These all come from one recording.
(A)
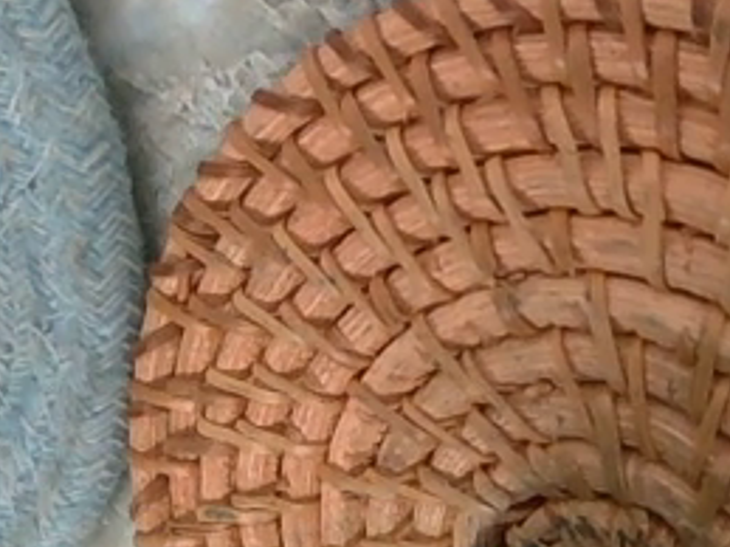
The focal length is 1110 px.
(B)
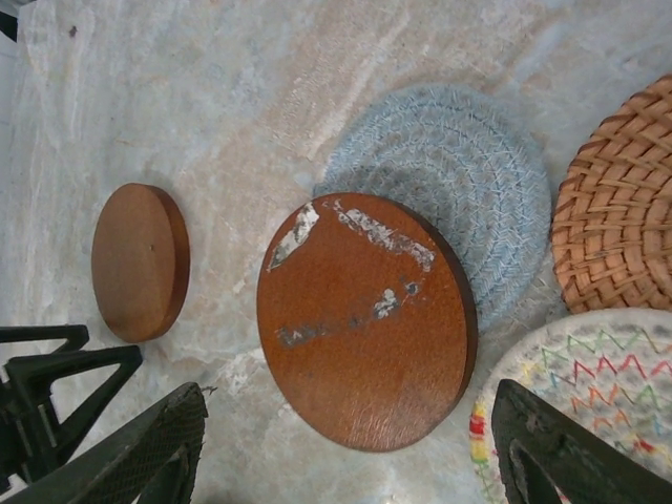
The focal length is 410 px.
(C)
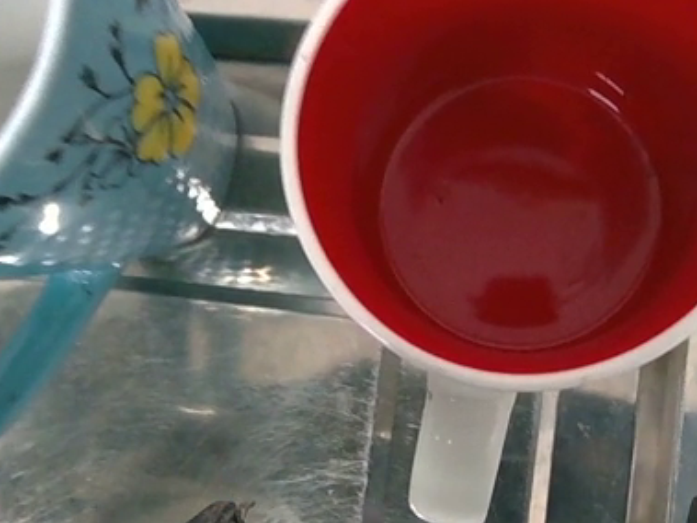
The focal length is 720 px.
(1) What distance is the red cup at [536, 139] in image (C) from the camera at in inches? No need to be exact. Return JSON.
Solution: {"value_in": 7}
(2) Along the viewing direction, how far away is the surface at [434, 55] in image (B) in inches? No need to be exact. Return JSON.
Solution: {"value_in": 7}
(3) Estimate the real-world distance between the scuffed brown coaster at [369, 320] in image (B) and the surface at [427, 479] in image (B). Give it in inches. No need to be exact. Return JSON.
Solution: {"value_in": 3}
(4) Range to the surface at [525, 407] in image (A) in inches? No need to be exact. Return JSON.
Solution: {"value_in": 4}
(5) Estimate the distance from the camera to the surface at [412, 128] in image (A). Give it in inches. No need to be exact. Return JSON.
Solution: {"value_in": 4}
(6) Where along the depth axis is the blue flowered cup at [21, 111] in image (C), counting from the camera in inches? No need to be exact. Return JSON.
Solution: {"value_in": 4}
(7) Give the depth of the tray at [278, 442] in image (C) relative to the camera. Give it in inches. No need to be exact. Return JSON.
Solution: {"value_in": 8}
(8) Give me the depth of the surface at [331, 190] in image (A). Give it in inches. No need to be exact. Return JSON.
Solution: {"value_in": 4}
